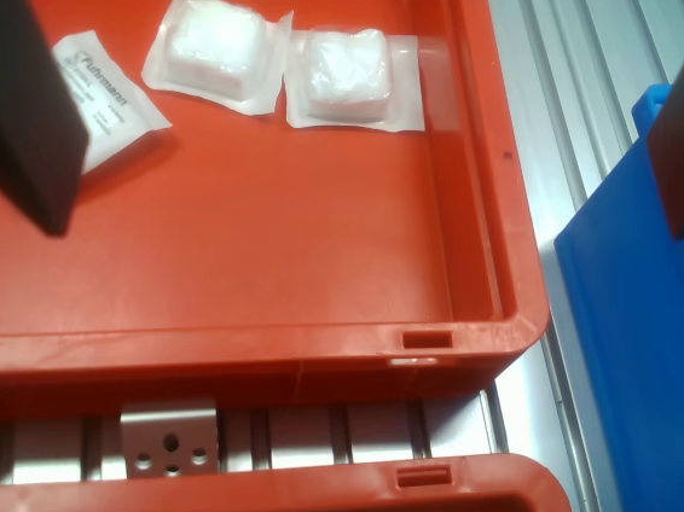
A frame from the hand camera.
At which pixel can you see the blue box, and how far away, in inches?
(649, 327), 13.3 inches
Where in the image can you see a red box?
(264, 242)
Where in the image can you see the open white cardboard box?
I can't find the open white cardboard box in this picture.
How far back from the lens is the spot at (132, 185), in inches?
About 16.2 inches.
